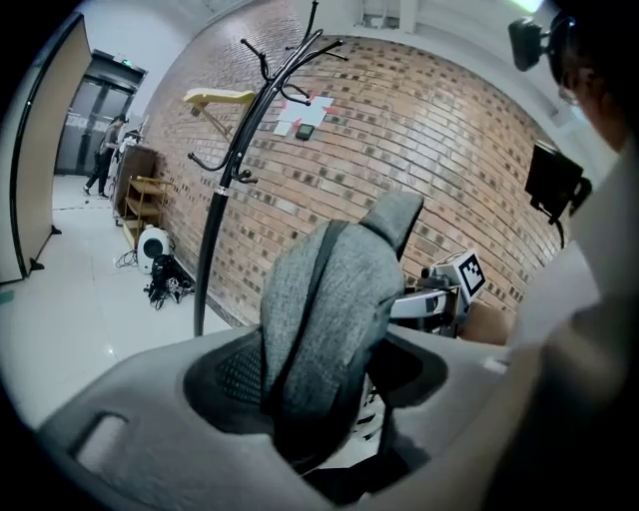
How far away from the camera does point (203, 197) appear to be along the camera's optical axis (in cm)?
96.7

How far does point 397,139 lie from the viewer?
1.935ft

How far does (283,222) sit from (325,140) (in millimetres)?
498

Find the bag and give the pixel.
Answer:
(329, 320)

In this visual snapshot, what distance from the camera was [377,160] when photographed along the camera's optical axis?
0.633 meters

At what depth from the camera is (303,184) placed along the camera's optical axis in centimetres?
74.3

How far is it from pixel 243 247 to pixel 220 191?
0.555m

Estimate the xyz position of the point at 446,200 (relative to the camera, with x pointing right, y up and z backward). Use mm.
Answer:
(606, 262, -574)

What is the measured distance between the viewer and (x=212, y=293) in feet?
3.412

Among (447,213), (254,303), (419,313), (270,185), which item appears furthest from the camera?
(254,303)

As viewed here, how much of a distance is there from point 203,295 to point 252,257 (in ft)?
1.368

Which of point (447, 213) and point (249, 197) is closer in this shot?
point (447, 213)

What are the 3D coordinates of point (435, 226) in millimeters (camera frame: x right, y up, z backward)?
(549, 136, -608)

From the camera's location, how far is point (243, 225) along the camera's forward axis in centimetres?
87.8

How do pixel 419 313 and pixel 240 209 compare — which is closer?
pixel 419 313

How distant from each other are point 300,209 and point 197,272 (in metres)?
0.554

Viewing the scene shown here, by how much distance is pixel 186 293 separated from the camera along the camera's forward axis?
100.3cm

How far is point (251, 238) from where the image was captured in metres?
0.872
